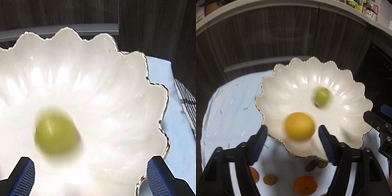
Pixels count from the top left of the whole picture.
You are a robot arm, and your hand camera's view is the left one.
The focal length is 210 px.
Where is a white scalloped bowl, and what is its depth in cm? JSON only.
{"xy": [121, 74], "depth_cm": 25.6}
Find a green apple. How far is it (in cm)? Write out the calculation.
Position in the image: (55, 132)
Endpoints: (57, 109), (57, 156)
Size in the image = 156 - 109 = 47 px
Actual size ≈ 5.2 cm
Depth = focal length × actual size / size in the image = 210 × 5.2 / 47 = 23.2 cm
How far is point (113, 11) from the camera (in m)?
0.497
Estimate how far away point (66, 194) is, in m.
0.200
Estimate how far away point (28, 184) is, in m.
0.103
